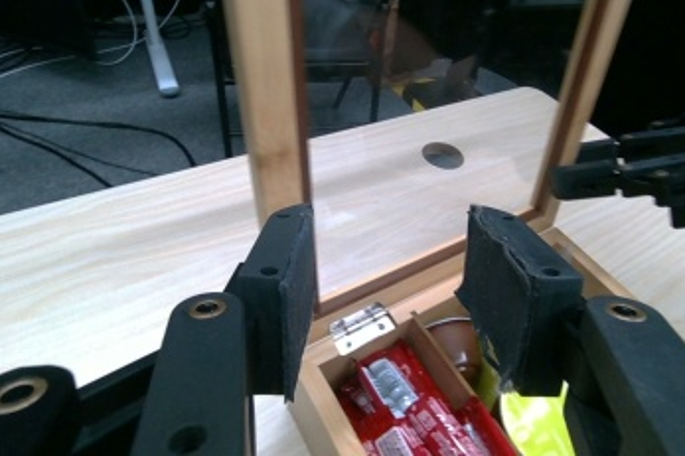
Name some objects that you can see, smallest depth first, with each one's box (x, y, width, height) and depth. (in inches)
- red snack packet: [456, 397, 63, 59]; 8.9 in
- brown round container: [426, 318, 56, 69]; 10.8 in

